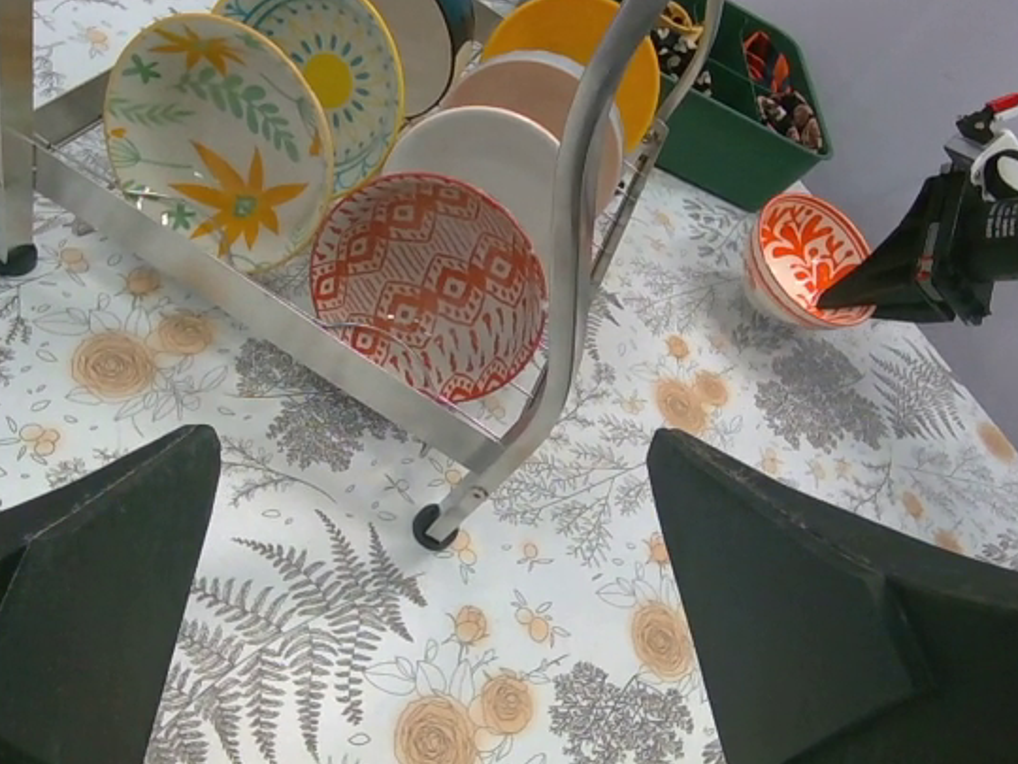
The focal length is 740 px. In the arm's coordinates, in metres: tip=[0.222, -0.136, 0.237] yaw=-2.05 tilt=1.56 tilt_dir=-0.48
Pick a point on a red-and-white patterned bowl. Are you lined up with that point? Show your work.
Red-and-white patterned bowl: pixel (426, 272)
Going straight down, the gripper lands at: (223, 701)
Gap right in the image ≈ 0.054 m
Gap up in the image ≈ 0.203 m
Image right, in the arm's axes = (cos(yaw), sin(yaw)) = (cos(-2.05), sin(-2.05)) = (-0.461, -0.887)
Image up, in the arm's axes = (-sin(yaw), cos(yaw)) = (0.887, -0.461)
Move = gap right × image right + gap up × image up = 0.054 × (-0.461, -0.887) + 0.203 × (0.887, -0.461) = (0.155, -0.141) m
Goal = tip + move = (0.222, -0.136) + (0.155, -0.141) = (0.377, -0.277) m
Length of the move = √(0.155² + (-0.141)²) = 0.210 m
Lined up (within 0.02 m)? 0.210 ≥ 0.02, so no
